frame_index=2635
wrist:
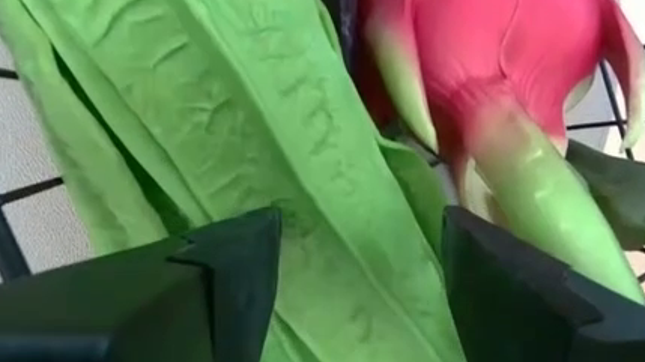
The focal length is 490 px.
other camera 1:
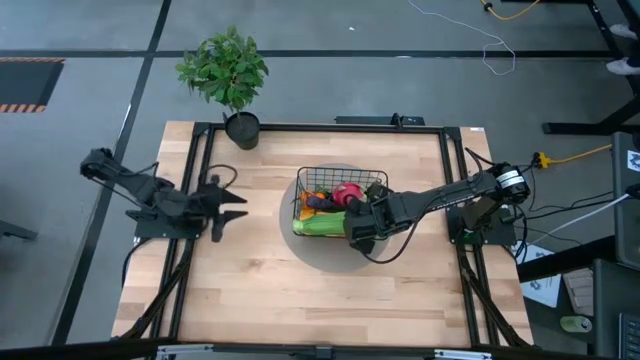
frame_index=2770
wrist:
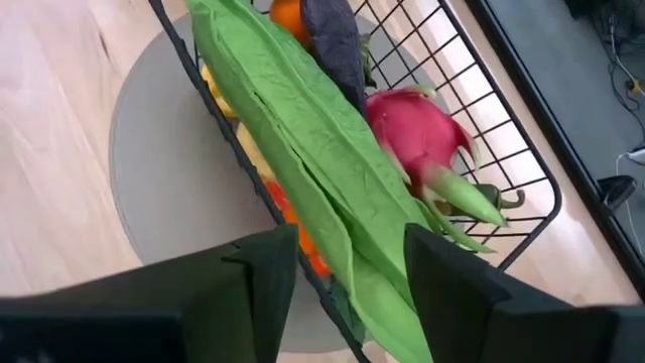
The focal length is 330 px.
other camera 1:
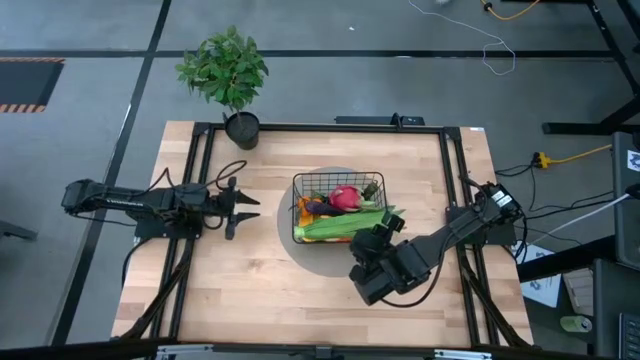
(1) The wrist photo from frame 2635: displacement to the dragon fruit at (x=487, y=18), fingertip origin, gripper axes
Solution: 4.6 cm to the right, then 4.2 cm up, then 6.0 cm forward.
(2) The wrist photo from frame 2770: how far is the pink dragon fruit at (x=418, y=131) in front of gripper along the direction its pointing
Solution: Approximately 16.3 cm.
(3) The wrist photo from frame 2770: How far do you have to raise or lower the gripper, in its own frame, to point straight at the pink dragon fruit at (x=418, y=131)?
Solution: 0.2 cm up.
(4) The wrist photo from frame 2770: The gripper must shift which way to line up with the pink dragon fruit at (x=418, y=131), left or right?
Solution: Right.
